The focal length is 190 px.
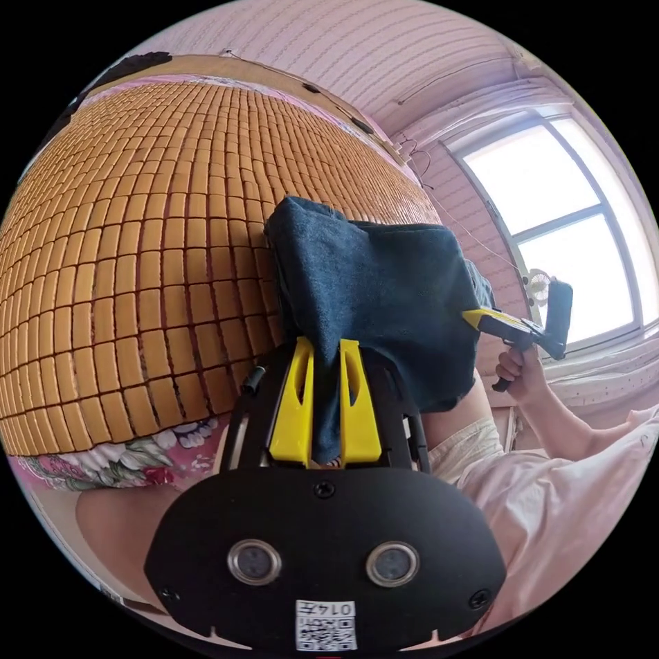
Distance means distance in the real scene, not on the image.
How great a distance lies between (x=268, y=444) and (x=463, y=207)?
210.8 cm

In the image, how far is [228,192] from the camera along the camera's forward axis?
20.6 cm

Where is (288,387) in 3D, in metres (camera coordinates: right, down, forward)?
(-0.019, 0.026, 0.084)

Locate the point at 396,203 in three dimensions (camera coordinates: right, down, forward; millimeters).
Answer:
(236, -449, 589)

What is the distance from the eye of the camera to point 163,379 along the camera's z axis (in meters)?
0.129

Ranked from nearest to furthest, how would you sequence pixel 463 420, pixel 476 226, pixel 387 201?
pixel 463 420 → pixel 387 201 → pixel 476 226

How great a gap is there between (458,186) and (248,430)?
87.20 inches

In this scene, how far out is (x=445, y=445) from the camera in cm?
30.5

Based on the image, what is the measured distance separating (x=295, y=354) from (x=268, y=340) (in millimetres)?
108

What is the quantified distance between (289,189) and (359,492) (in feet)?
1.255

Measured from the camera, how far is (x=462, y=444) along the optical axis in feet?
0.965

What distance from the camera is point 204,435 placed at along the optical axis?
143 millimetres

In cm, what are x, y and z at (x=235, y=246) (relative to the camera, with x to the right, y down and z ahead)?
(-11.0, -9.7, 20.0)

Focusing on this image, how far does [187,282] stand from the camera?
161 millimetres

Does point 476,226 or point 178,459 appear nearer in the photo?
point 178,459

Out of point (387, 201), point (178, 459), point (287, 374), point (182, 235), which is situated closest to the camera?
point (287, 374)

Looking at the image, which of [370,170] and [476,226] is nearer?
[370,170]

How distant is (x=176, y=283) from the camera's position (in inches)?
6.04

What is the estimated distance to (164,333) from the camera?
0.138m

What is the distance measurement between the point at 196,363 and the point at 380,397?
16.0cm

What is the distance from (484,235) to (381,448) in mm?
1977

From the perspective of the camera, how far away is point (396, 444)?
0.061 metres

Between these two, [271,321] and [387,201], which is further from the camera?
[387,201]
